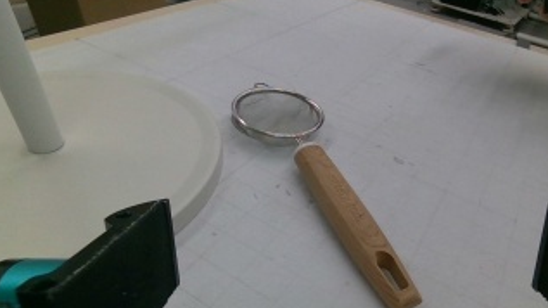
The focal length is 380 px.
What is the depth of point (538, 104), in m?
0.390
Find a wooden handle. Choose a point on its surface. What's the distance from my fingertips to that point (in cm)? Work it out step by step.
Where the fingertips would meet: at (350, 220), depth ≈ 11.4 cm
Wooden handle: at (362, 237), depth ≈ 19.8 cm
Ahead = object depth - fingertip depth = 19.8 - 11.4 = 8.4 cm
Right of the fingertips ≈ 1.4 cm
Down from the fingertips ≈ 1.5 cm
Straight-line distance = sqrt(ahead^2 + right^2 + down^2) = sqrt(8.4^2 + 1.4^2 + 1.5^2) = 8.6 cm
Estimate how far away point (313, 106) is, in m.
0.311
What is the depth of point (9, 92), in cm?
19.7
